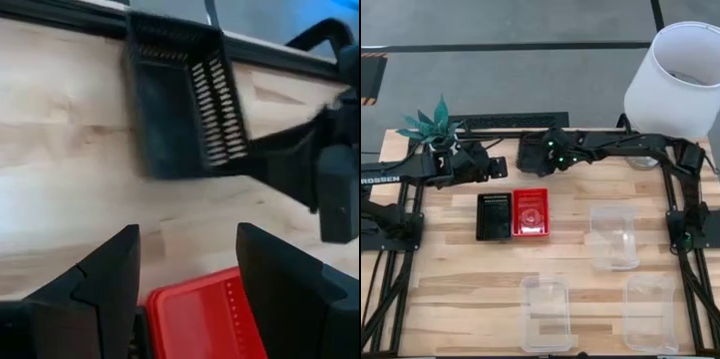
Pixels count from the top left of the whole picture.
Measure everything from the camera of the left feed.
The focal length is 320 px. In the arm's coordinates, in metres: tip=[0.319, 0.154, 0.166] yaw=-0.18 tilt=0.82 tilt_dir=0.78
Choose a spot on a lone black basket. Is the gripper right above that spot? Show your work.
Lone black basket: pixel (179, 105)
Where the gripper would land: (54, 262)
Error right in the image ≈ 0.117 m
Error up in the image ≈ 0.170 m
Image right, in the arm's axes = (cos(yaw), sin(yaw)) = (cos(-0.18), sin(-0.18)) = (0.984, -0.179)
Image up, in the arm's axes = (-sin(yaw), cos(yaw)) = (0.179, 0.984)
Move = error right * image right + error up * image up = 0.117 * (0.984, -0.179) + 0.170 * (0.179, 0.984) = (0.146, 0.146) m
Target = tip + move = (0.319, 0.154) + (0.146, 0.146) = (0.465, 0.300) m
Distance to move = sqrt(0.146^2 + 0.146^2) = 0.206 m
Lined up (within 0.02 m)? 0.206 >= 0.02, so no
